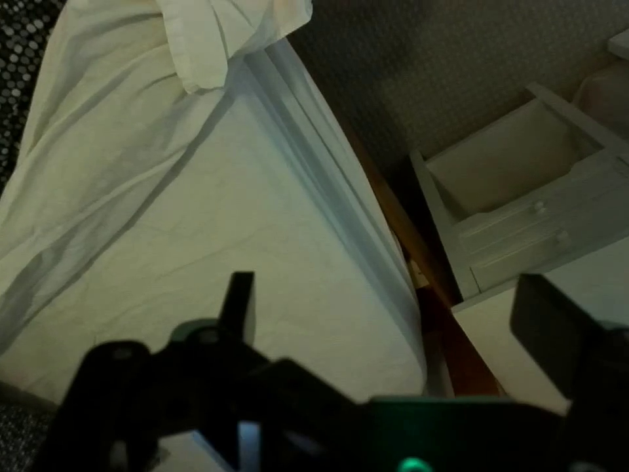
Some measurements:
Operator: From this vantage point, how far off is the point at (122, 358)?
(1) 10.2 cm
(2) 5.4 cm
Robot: (1) 10.2 cm
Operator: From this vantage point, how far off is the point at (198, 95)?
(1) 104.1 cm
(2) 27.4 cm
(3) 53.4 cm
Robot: (3) 53.4 cm
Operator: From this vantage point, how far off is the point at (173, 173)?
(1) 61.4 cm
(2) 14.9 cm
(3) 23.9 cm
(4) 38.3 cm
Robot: (1) 61.4 cm
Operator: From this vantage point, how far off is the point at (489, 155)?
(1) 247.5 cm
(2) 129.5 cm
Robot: (2) 129.5 cm
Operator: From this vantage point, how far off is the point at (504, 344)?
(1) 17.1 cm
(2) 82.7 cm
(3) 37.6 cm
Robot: (2) 82.7 cm
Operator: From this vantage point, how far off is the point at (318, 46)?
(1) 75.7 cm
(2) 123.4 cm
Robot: (2) 123.4 cm
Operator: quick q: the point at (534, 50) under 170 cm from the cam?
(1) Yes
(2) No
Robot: (1) Yes
